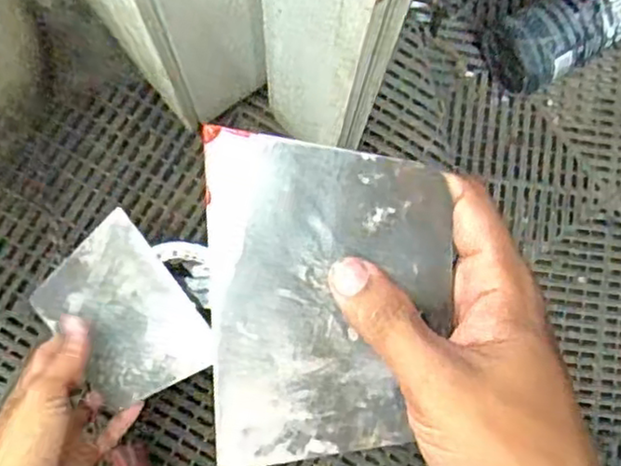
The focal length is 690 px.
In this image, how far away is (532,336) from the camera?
0.818ft

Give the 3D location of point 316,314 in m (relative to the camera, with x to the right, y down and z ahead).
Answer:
(0.003, 0.034, 0.285)

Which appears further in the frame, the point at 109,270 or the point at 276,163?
the point at 109,270

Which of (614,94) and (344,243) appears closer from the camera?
(344,243)

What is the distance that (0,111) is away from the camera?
61.4 cm

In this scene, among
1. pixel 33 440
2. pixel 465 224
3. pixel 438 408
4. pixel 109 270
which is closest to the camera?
pixel 438 408

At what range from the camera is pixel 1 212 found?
69.2cm

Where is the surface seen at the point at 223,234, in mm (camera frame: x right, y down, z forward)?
(-35, 1, 285)

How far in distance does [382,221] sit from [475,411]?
0.278 feet

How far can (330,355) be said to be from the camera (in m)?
0.287

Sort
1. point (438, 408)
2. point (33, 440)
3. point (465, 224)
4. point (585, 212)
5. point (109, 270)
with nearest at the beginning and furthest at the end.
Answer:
point (438, 408)
point (465, 224)
point (33, 440)
point (109, 270)
point (585, 212)

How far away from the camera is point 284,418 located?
0.293 meters

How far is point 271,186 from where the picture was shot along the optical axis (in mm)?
280

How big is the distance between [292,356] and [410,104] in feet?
1.520

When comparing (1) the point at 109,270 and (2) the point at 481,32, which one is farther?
(2) the point at 481,32

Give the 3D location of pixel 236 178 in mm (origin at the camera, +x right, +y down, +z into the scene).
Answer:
(-29, -22, 280)

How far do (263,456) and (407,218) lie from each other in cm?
11.9

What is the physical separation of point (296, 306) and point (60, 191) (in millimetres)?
486

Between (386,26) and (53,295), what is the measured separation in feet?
1.177

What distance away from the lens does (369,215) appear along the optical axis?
0.278 meters

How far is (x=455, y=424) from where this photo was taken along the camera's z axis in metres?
0.235

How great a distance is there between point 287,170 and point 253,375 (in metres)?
0.087

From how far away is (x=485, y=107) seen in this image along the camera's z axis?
73.0 centimetres
